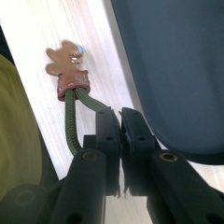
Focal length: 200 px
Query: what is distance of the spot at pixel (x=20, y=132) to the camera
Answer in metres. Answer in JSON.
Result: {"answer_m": 0.300}
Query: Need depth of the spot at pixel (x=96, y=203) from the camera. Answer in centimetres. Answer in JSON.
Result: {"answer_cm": 5.1}
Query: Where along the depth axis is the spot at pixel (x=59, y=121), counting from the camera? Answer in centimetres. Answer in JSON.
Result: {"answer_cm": 25.2}
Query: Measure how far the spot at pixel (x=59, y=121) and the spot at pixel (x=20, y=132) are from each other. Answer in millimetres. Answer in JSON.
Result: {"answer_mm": 90}
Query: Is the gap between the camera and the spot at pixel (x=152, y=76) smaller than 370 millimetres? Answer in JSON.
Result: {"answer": true}
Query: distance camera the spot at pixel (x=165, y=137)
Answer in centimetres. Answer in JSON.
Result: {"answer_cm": 24.9}
